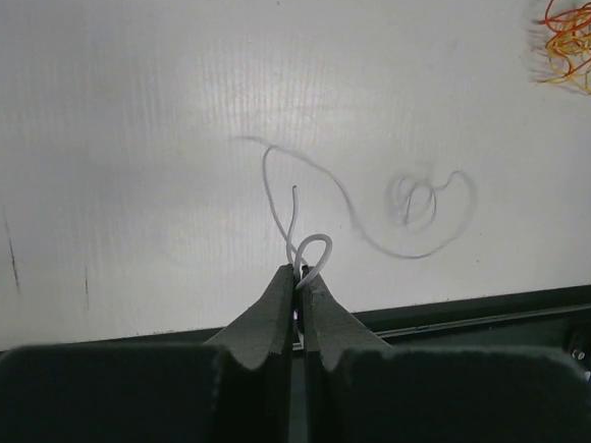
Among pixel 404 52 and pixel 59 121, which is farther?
pixel 404 52

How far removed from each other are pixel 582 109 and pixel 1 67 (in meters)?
0.45

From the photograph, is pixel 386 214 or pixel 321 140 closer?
pixel 321 140

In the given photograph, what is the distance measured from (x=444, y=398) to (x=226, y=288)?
288 millimetres

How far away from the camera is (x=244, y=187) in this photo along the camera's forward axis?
0.943ft

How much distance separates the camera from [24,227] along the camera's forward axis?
0.25 meters

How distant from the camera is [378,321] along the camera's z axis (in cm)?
36.8

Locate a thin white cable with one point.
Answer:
(316, 247)

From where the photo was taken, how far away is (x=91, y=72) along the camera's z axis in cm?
23.7

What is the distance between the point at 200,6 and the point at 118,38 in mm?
52

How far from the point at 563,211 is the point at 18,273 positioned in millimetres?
474

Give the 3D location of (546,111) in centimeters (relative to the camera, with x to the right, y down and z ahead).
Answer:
(22.4, -9.8, 34.9)

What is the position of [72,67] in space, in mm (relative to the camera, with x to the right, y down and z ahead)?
(-129, -89, 234)

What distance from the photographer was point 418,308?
1.239ft

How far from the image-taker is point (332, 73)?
0.921 feet

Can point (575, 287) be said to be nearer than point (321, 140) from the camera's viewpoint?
No

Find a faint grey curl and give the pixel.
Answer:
(415, 204)

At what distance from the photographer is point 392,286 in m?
0.36

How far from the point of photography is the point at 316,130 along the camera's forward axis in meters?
0.29
